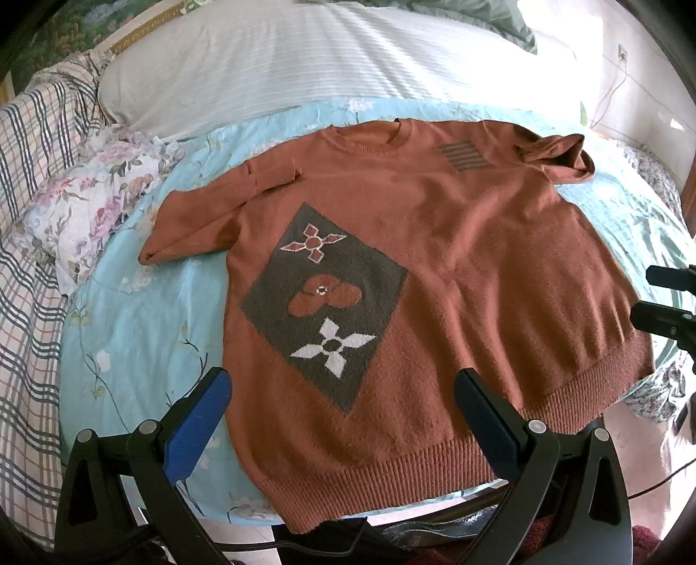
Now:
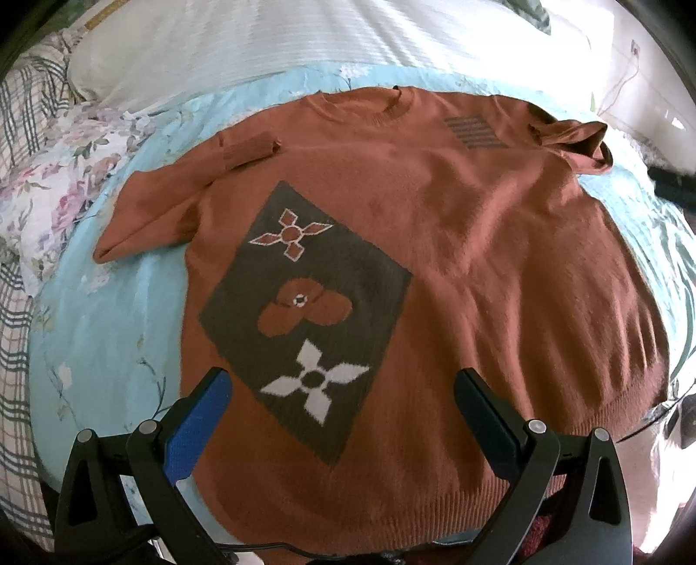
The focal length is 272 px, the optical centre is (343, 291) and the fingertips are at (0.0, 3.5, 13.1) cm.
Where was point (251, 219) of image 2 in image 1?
[281, 231]
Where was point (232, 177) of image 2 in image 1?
[262, 198]
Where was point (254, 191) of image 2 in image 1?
[282, 210]
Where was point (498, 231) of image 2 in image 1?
[480, 237]
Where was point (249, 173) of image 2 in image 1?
[277, 196]
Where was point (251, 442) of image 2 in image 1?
[282, 395]
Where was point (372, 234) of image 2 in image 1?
[377, 242]
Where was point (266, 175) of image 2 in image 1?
[290, 197]
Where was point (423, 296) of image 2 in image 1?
[416, 287]
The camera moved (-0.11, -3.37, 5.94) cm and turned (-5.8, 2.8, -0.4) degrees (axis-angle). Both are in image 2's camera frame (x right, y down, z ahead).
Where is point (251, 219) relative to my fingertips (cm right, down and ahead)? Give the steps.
Same point in image 1: (281, 231)
Lens distortion: too large to triangulate
Depth by eye ≈ 24.5 cm
Right of the camera ≈ -8.8 cm
Down from the camera ≈ -7.0 cm
Offset = (right, down, depth) - fingertips = (-8.8, -7.0, 24.5) - (0.0, 3.5, 13.1) = (-8.8, -10.5, 11.4) cm
If I closed now, would that point be between the fingertips? no
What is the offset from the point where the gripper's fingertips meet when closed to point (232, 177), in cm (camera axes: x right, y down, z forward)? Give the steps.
Same point in image 1: (262, 198)
Lens distortion: too large to triangulate
Depth by eye ≈ 28.4 cm
Right of the camera ≈ -13.3 cm
Down from the camera ≈ -13.7 cm
Offset = (right, down, depth) - fingertips = (-13.3, -13.7, 28.4) - (0.0, 3.5, 13.1) = (-13.3, -17.2, 15.3) cm
If I closed now, would that point be between the fingertips? no
